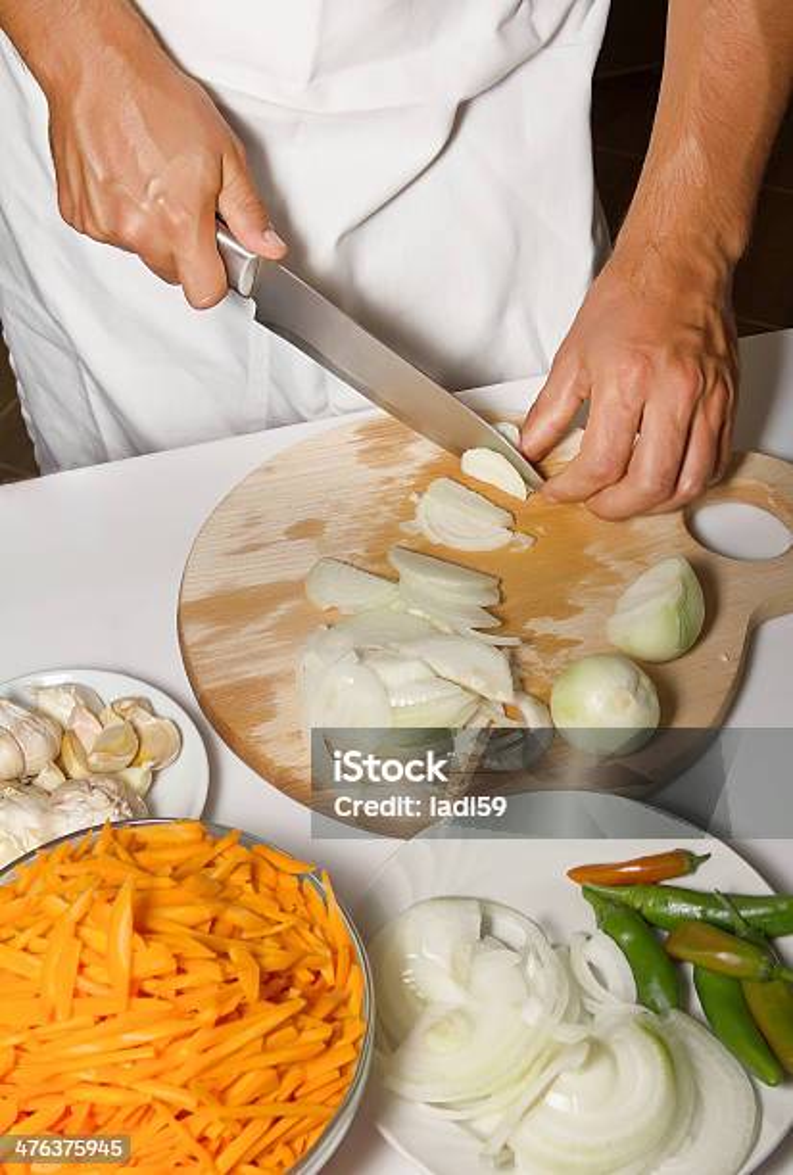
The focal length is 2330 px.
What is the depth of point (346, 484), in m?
1.28
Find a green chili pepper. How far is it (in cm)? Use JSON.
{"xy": [640, 953], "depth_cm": 99.8}
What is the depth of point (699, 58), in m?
1.30
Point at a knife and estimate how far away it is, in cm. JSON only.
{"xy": [360, 356], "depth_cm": 122.6}
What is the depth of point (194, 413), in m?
1.45
